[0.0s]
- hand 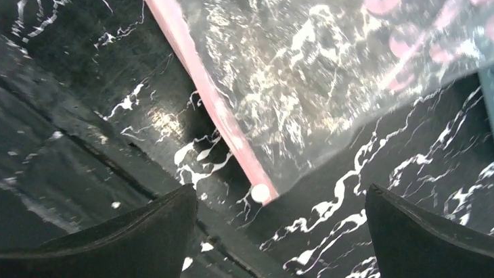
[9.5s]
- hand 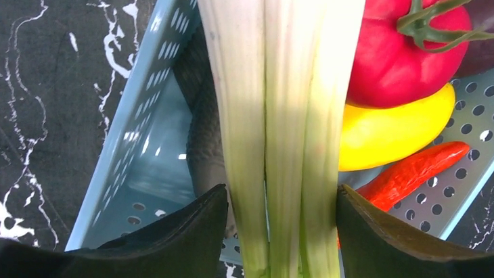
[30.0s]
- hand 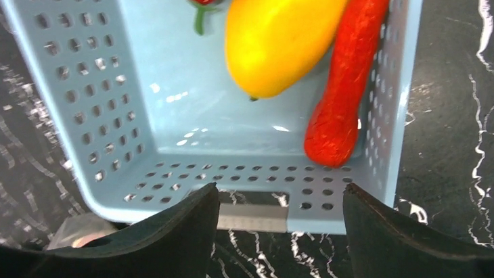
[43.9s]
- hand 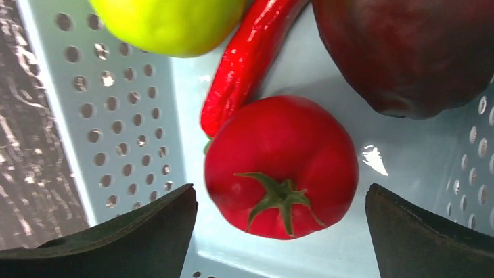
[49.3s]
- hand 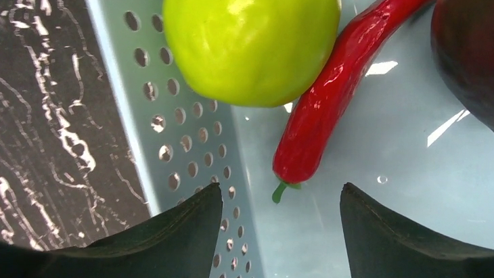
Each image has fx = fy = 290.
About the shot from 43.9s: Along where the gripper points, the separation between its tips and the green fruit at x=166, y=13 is 4.2 centimetres.
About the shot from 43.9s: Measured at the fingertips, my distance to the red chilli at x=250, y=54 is 7.4 centimetres.
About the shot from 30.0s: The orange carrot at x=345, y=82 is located 8.0 centimetres from the end effector's fingertips.
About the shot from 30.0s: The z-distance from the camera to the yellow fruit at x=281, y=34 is 16.8 centimetres.
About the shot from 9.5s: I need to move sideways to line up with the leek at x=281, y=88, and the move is 0.1 centimetres to the right.
